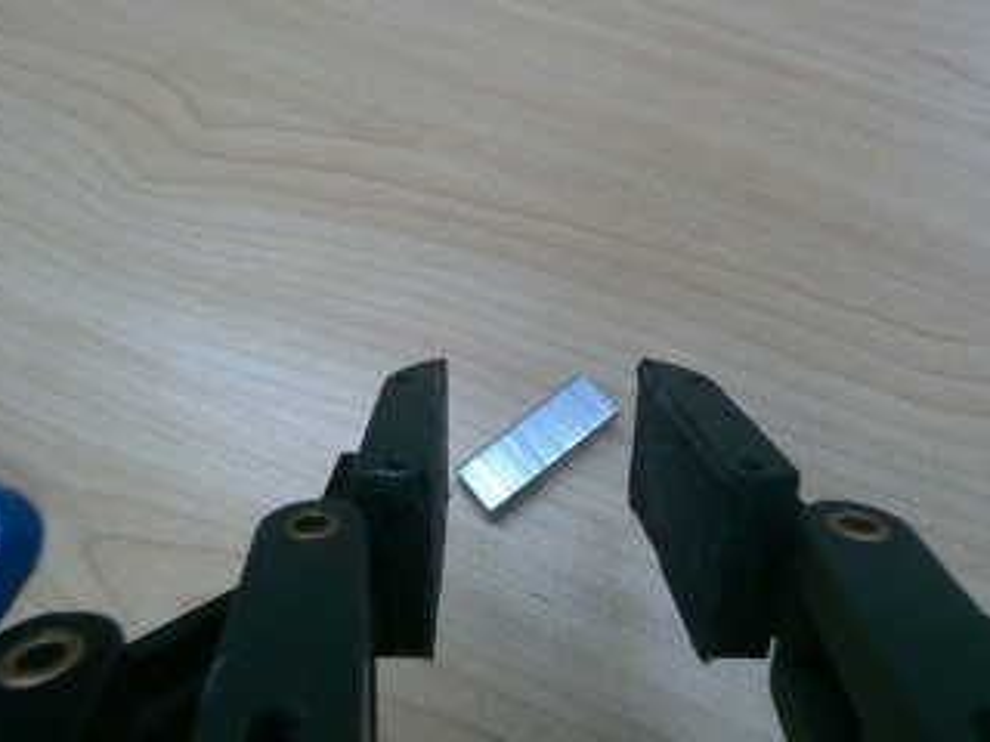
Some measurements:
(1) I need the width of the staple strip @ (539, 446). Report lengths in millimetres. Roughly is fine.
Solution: approx. 12mm
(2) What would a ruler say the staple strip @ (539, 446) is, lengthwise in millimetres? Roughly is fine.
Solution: approx. 35mm
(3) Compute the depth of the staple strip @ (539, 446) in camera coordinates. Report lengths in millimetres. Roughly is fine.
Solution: approx. 143mm
